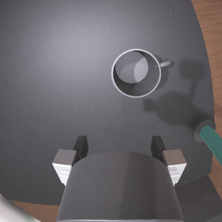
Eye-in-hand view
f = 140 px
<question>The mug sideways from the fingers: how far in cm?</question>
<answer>right 4.5</answer>
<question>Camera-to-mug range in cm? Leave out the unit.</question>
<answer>33.3</answer>
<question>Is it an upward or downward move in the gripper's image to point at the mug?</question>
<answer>up</answer>
